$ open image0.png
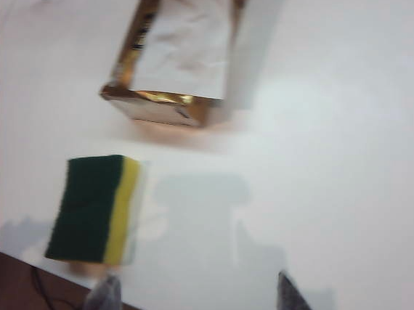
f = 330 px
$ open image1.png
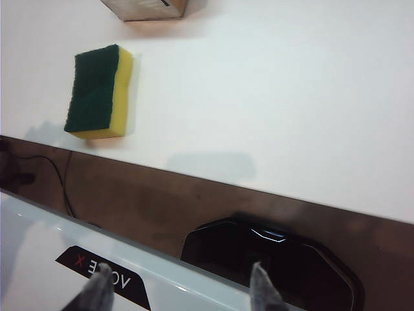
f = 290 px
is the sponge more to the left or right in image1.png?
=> left
